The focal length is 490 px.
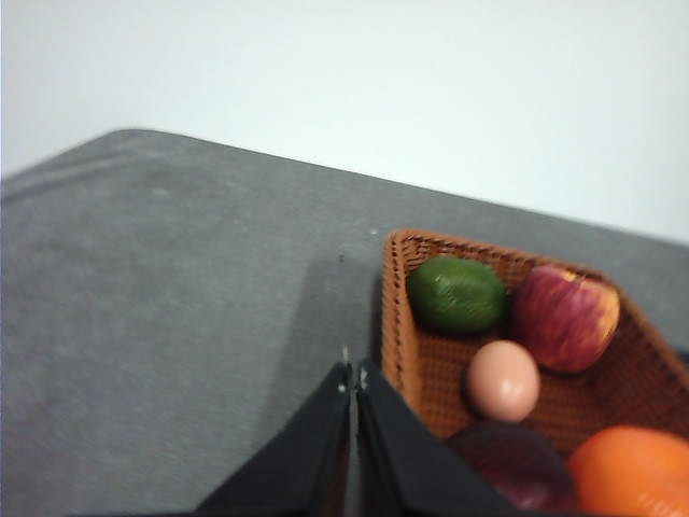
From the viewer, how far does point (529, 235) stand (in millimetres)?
655

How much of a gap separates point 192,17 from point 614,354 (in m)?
0.651

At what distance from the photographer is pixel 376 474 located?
3.47 inches

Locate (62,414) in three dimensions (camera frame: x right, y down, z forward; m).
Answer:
(-0.154, 0.082, 0.257)

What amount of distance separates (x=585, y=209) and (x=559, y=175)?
0.243 ft

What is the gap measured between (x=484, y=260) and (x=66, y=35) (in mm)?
661

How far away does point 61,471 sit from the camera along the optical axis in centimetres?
22.8

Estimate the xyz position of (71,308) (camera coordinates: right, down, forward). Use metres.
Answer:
(-0.195, 0.035, 0.334)

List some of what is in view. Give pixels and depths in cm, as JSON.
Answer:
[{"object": "red-and-yellow apple", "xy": [565, 316], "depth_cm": 33.6}, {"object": "egg", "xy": [503, 379], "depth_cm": 29.1}, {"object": "green avocado-like fruit", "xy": [457, 293], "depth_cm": 35.5}, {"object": "dark purple fruit", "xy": [511, 463], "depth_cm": 20.5}, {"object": "basket", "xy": [431, 372], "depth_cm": 33.9}]

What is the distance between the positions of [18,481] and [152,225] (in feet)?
0.920

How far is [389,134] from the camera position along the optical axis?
2.370 feet

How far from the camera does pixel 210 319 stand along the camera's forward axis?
1.166 feet

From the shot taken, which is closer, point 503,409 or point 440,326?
point 503,409

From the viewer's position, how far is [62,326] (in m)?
0.316

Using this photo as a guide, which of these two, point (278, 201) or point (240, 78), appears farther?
point (240, 78)

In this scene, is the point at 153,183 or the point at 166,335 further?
the point at 153,183

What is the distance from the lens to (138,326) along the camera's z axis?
33.1 centimetres

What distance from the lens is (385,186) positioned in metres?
0.716
